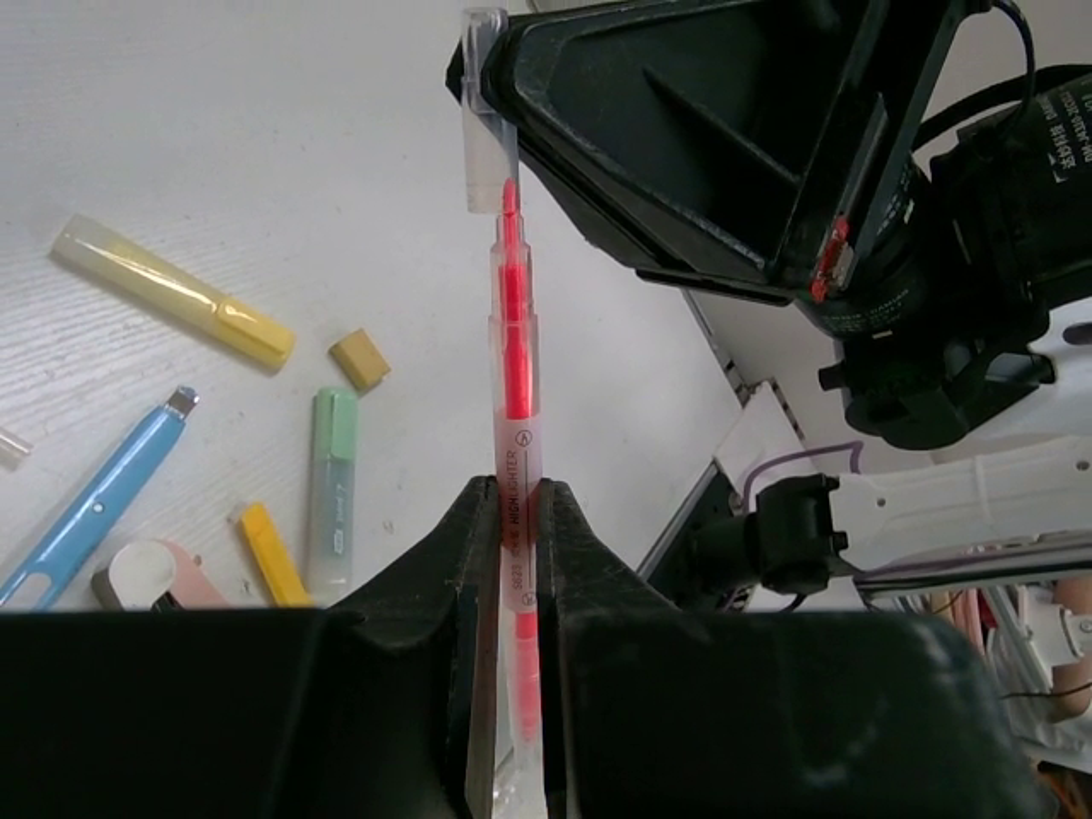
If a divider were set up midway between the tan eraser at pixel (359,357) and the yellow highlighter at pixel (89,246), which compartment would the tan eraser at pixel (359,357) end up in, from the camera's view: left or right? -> Right
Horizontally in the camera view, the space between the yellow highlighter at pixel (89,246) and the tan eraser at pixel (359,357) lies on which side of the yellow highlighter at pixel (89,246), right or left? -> Right
